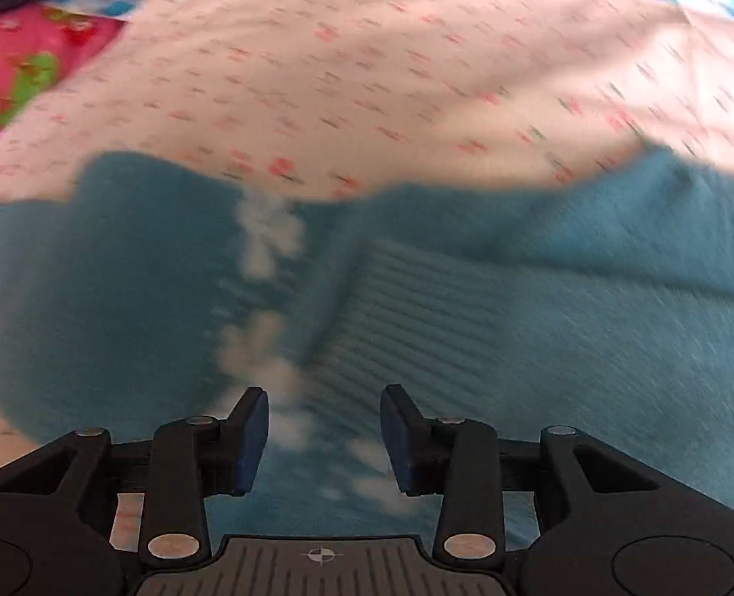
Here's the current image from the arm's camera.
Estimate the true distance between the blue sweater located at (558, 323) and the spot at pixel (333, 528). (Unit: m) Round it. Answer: Estimated: 0.12 m.
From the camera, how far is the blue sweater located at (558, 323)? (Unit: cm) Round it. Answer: About 19 cm.
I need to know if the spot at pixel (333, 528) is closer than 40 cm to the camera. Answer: Yes
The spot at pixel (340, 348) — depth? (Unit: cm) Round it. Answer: About 20 cm from the camera.
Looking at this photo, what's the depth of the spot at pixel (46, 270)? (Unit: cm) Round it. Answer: It's about 20 cm away.
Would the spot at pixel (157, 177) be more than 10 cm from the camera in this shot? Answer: Yes
